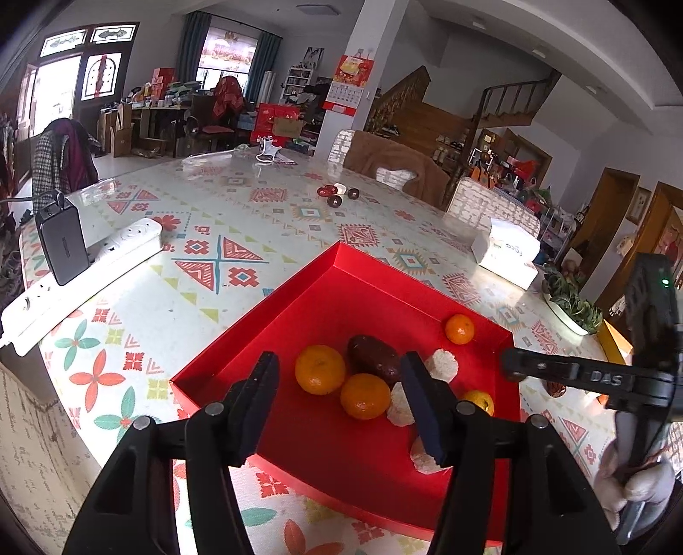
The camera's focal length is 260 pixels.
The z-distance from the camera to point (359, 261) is 30 cm.
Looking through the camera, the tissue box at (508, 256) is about 44 cm away.
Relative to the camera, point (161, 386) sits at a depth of 14 cm.
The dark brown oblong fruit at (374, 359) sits 19 cm from the camera.
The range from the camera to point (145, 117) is 244 cm.
